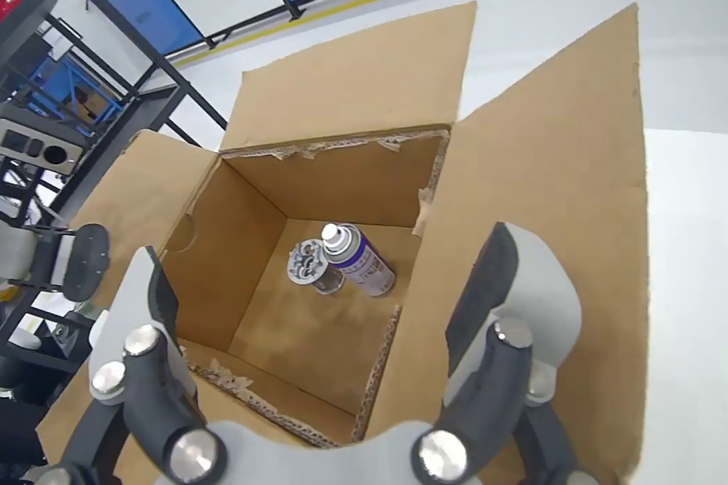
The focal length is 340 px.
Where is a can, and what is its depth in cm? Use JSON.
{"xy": [349, 250], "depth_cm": 30.8}
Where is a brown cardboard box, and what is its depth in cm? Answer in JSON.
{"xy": [346, 129], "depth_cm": 30.4}
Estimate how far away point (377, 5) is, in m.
2.209
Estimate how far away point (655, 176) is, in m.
0.296
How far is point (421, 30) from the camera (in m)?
0.291
